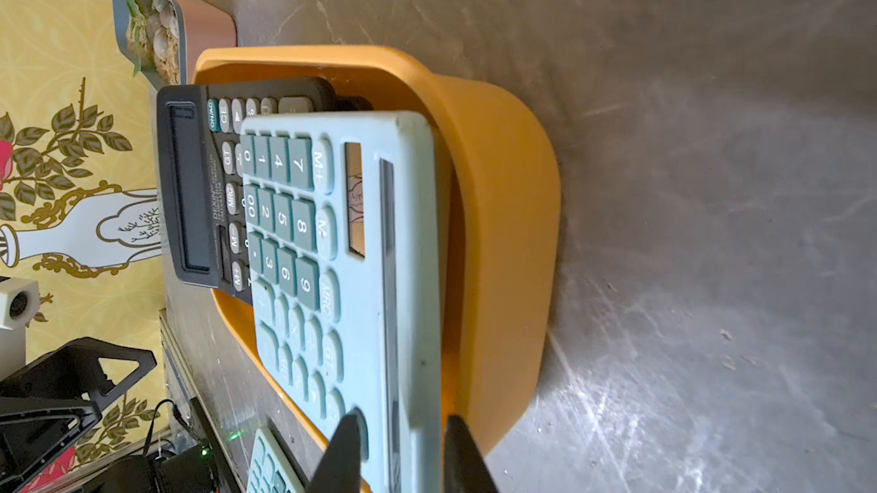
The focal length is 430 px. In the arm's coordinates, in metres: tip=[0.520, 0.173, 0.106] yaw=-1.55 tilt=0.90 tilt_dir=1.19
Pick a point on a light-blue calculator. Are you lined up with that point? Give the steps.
Light-blue calculator: at (339, 171)
Where the gripper would land if lowered vertically: (435, 412)
Error right in the picture ≈ -0.046 m
Error up in the picture ≈ 0.051 m
Picture right, in the arm's axes = (cos(yaw), sin(yaw)) = (cos(-1.55), sin(-1.55)) = (0.021, -1.000)
Picture up, in the arm's axes = (-sin(yaw), cos(yaw)) = (1.000, 0.021)
Move = error right × picture right + error up × picture up = -0.046 × (0.021, -1.000) + 0.051 × (1.000, 0.021) = (0.050, 0.047) m
Target = tip + move = (0.520, 0.173) + (0.050, 0.047) = (0.570, 0.220) m
Distance to move = √(0.050² + 0.047²) = 0.069 m
Lined up (within 0.02 m)? 0.069 ≥ 0.02, so no
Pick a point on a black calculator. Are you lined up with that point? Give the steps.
Black calculator: at (199, 113)
Where the gripper would land if lowered vertically: (435, 412)
Error right in the picture ≈ -0.206 m
Error up in the picture ≈ 0.069 m
Picture right, in the arm's axes = (cos(yaw), sin(yaw)) = (cos(-1.55), sin(-1.55)) = (0.021, -1.000)
Picture up, in the arm's axes = (-sin(yaw), cos(yaw)) = (1.000, 0.021)
Move = error right × picture right + error up × picture up = -0.206 × (0.021, -1.000) + 0.069 × (1.000, 0.021) = (0.065, 0.207) m
Target = tip + move = (0.520, 0.173) + (0.065, 0.207) = (0.585, 0.380) m
Distance to move = √(0.065² + 0.207²) = 0.217 m
Lined up (within 0.02 m)? 0.217 ≥ 0.02, so no
